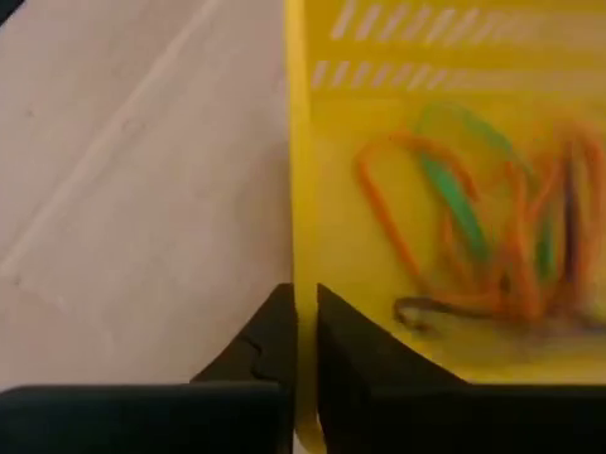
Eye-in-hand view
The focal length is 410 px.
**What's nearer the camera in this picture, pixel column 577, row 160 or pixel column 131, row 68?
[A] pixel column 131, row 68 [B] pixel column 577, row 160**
A

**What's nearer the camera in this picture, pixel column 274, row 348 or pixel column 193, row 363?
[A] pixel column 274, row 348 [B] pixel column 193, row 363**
A

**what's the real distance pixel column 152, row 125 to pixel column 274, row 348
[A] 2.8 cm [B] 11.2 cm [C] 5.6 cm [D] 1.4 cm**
B

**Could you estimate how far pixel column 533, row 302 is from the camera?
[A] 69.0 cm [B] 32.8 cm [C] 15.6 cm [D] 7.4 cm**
C

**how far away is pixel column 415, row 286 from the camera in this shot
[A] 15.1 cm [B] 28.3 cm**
A

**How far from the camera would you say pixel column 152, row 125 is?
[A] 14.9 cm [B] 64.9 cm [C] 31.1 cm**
A

